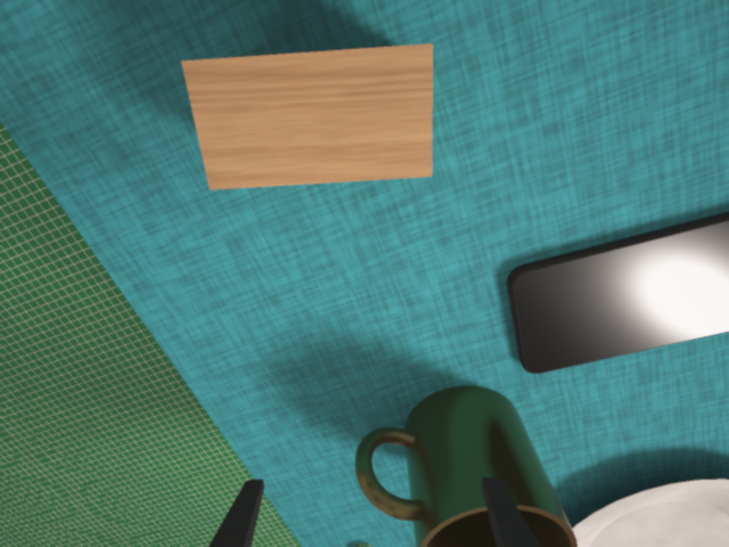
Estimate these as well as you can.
Camera-to-surface at x=631, y=480 range? I need it in inches. A rough figure will do.
Around 12 in.
Could you estimate how far the mug @ x=455, y=466 is from the camera? I need it in inches. A rough figure will do.
About 9 in from the camera.
Can you tell how much farther the camera is from the phone @ x=622, y=295 than from the block @ x=313, y=116? I need it in inches. A rough figure will do.
Roughly 4 in.
How much distance separates the camera from the surface at x=477, y=74? I need it in inches. A rough figure will do.
Approximately 7 in.
Between the phone @ x=622, y=295 and the surface at x=682, y=160, how far is it? I need it in inches. A rough figure will do.
approx 3 in
Give the depth of the surface at x=287, y=19 relative to the camera. I need it in inches. A rough figure will do.
Depth: 7 in.
What's the depth to the surface at x=250, y=319? I need it in inches. A rough figure will do.
Roughly 10 in from the viewpoint.
